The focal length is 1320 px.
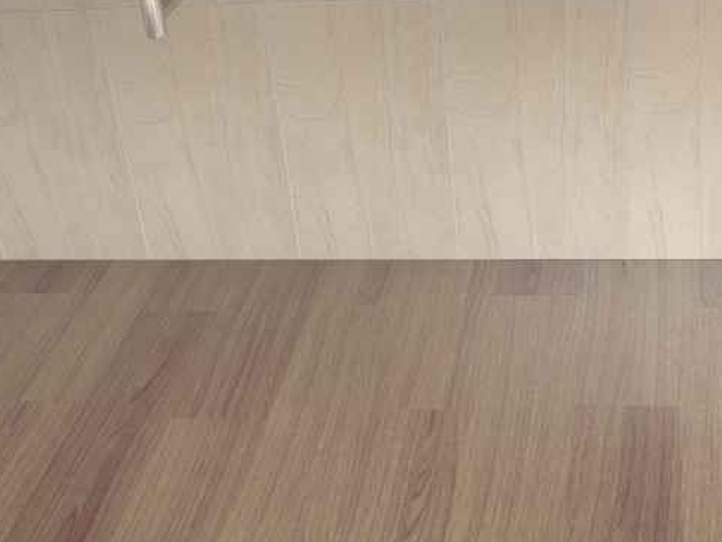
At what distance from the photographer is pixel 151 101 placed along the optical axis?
242 centimetres

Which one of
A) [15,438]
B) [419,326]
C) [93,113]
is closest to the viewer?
[15,438]

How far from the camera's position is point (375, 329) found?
228 centimetres

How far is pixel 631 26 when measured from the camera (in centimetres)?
219

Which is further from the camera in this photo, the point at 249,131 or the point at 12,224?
the point at 12,224

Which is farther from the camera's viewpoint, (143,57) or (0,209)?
(0,209)

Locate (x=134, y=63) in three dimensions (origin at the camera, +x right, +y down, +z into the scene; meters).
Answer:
(-0.40, -0.36, 2.38)

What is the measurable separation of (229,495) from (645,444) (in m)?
0.62

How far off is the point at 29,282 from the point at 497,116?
96 cm

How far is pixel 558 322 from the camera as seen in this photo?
2.25m

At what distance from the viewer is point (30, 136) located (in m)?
2.50

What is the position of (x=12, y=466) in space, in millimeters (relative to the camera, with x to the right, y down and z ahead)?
(-543, 305, 2048)

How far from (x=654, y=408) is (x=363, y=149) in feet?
2.38

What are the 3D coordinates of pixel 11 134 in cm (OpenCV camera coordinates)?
(-65, -25, 250)

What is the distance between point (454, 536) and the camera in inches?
70.8

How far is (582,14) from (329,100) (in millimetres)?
462

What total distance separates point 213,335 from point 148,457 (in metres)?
0.35

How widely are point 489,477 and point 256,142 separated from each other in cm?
83

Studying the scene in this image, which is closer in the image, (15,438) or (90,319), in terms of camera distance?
(15,438)

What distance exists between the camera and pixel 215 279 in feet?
8.21

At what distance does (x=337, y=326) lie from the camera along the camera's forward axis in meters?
2.31

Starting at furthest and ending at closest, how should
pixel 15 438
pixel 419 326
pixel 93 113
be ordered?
1. pixel 93 113
2. pixel 419 326
3. pixel 15 438

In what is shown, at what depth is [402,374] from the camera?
216cm
